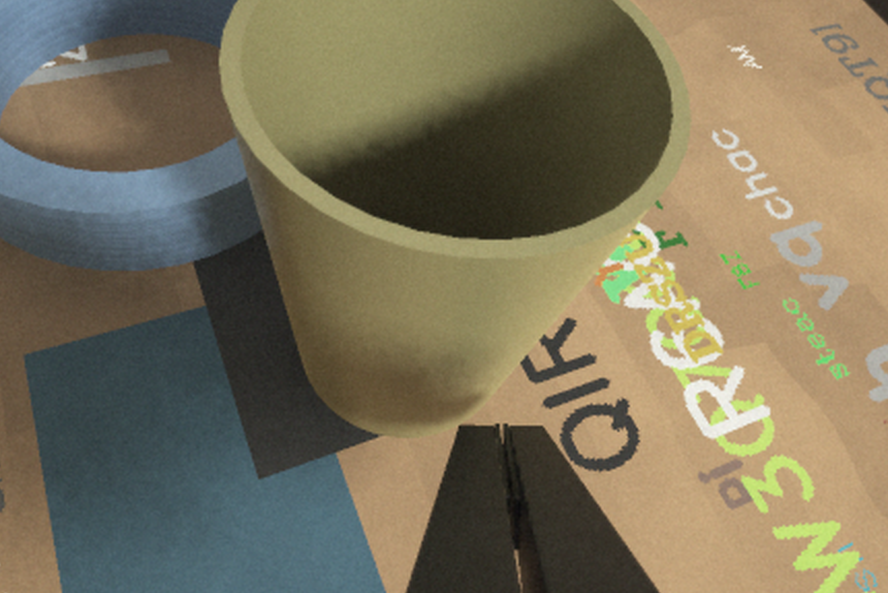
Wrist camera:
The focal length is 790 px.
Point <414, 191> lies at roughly 7.4 inches from the camera.
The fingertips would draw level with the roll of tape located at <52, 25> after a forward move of 3.4 inches.
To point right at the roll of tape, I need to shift 4.9 inches to the left and 3.5 inches up.
